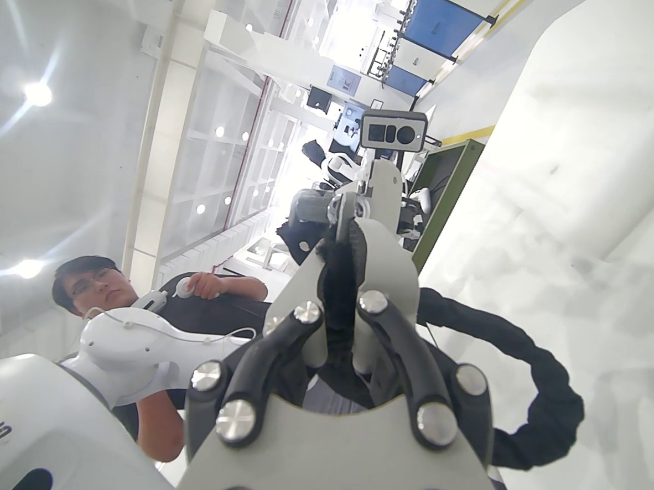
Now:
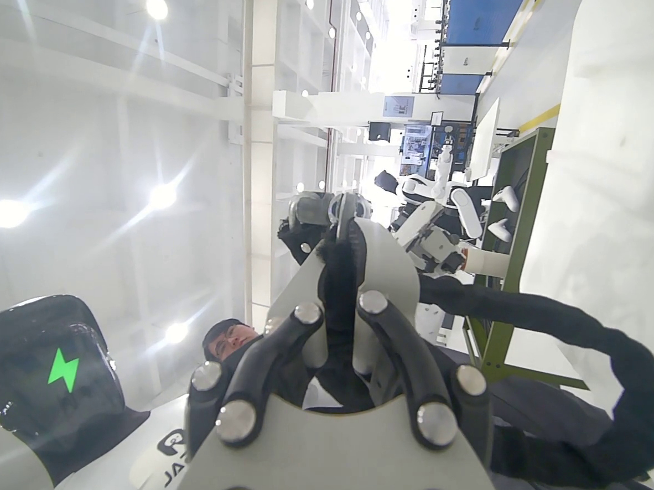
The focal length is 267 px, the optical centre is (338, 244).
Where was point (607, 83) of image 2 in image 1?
[555, 108]
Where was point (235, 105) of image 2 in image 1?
[161, 9]
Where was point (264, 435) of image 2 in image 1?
on the gripper
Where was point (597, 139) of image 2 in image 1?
[528, 160]
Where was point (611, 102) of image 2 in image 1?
[553, 127]
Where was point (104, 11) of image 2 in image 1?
out of view
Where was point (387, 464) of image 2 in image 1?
on the gripper
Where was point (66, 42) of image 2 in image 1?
out of view
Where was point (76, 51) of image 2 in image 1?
out of view
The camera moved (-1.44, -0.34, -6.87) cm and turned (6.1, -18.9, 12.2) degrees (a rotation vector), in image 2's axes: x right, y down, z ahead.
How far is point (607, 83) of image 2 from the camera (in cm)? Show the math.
Same point in image 1: (555, 108)
Lens distortion: too large to triangulate
Depth: about 31.8 cm
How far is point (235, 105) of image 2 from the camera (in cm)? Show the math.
Same point in image 1: (161, 9)
Lens distortion: too large to triangulate
Depth: about 407.0 cm
